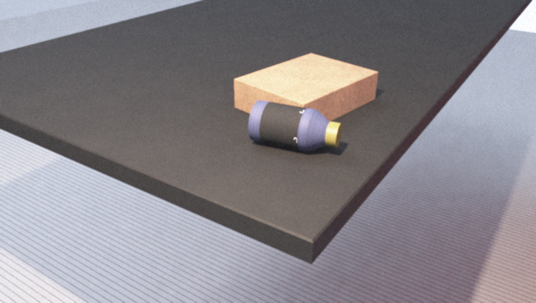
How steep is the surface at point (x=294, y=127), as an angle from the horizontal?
63 deg

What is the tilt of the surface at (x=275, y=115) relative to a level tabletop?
39 deg

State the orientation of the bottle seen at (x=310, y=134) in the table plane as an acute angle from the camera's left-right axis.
22 deg

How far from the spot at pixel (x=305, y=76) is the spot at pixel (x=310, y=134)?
16 cm

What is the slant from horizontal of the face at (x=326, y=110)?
90 deg

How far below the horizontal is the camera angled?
29 deg

